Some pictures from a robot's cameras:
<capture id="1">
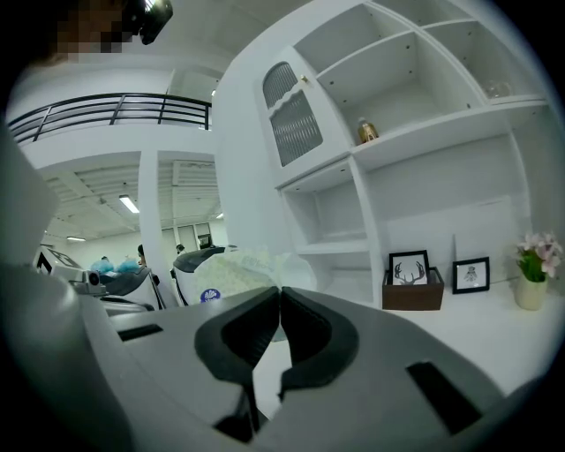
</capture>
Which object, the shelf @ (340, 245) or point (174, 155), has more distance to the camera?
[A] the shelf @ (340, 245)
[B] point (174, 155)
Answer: B
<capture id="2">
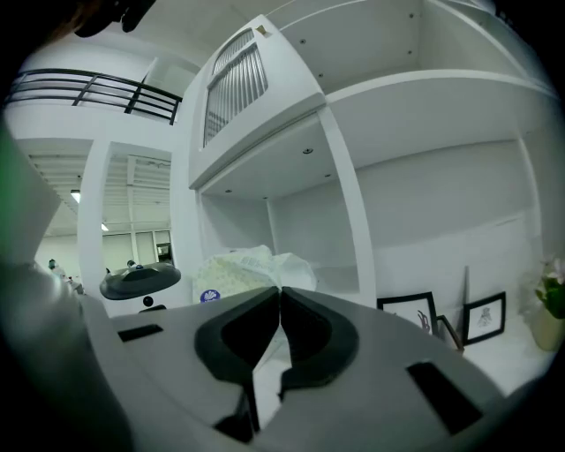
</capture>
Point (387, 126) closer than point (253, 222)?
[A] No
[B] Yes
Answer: B
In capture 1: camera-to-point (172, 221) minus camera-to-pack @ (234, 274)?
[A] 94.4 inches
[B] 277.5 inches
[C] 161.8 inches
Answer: C
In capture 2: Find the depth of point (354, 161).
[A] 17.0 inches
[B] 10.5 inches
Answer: B
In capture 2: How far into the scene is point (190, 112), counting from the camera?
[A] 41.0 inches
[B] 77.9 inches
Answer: A
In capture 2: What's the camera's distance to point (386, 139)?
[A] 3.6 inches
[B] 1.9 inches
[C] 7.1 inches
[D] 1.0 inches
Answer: C
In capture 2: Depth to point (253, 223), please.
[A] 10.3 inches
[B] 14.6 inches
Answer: B
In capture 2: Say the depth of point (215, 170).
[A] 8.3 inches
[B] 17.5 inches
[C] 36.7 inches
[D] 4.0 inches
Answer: A
